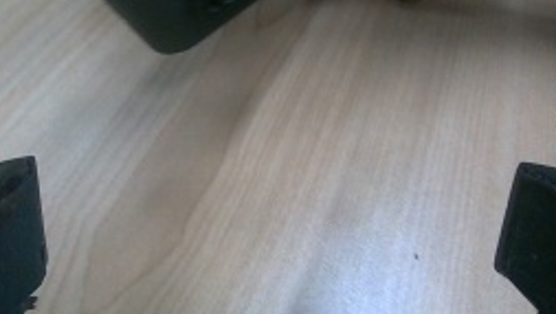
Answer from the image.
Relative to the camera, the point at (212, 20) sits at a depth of 12.0 cm.
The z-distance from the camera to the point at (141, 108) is 16.0 cm.
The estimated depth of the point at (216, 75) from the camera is 17.7 cm.
